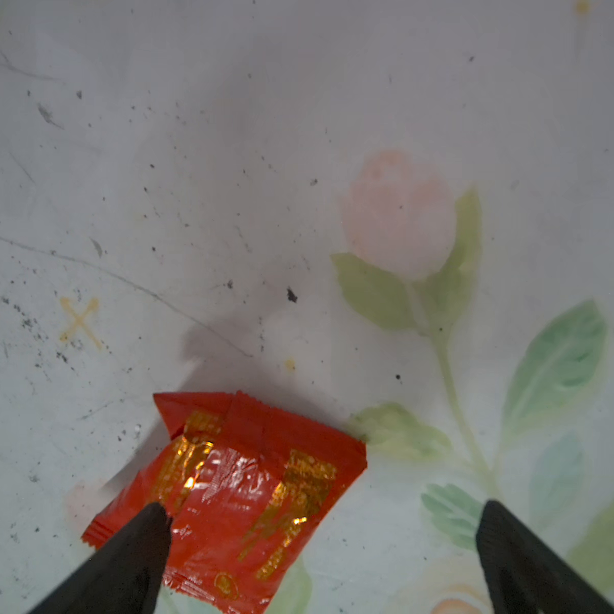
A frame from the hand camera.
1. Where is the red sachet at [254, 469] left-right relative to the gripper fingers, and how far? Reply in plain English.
0.9 inches left.
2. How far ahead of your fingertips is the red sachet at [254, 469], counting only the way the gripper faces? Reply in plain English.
That'd be 1.0 inches.
